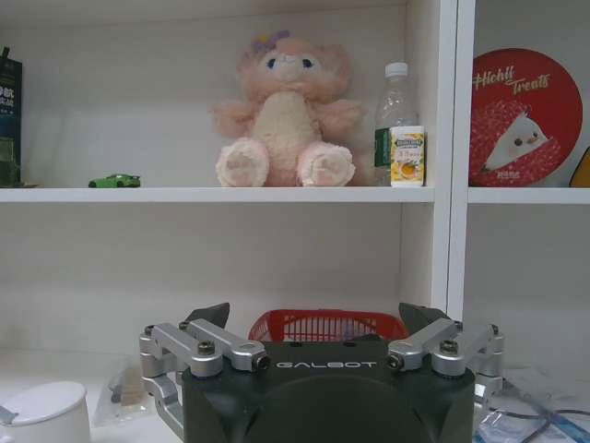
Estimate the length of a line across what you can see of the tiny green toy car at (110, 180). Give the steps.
True size ≈ 8.2 cm
Edge pixels: (89, 180), (140, 180)
Apparent size = 140 - 89 = 51 px
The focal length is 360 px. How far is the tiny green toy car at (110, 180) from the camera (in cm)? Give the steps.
Distance = focal length · true size / apparent size = 360 · 8.2 / 51 = 57.9 cm
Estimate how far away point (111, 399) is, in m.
0.579
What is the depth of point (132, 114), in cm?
71.5
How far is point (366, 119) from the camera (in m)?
0.651
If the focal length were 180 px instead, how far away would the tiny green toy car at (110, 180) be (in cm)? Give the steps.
Distance = focal length · true size / apparent size = 180 · 8.2 / 51 = 28.9 cm
